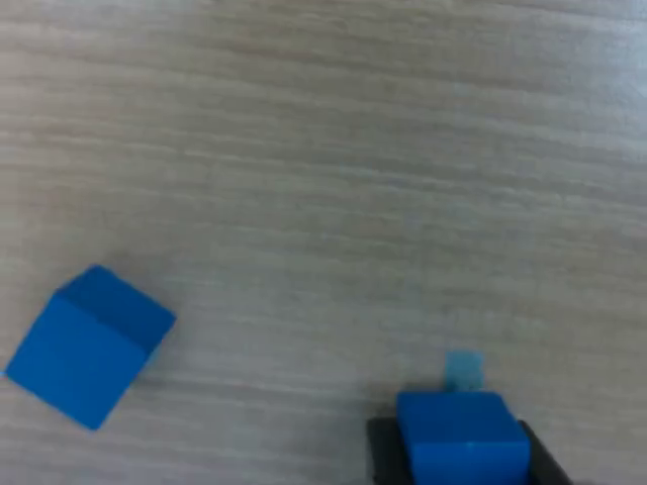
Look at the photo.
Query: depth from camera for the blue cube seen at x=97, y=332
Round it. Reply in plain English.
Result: The blue cube seen at x=97, y=332 sits about 14 centimetres away.
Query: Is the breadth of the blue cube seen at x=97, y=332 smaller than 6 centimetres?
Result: Yes
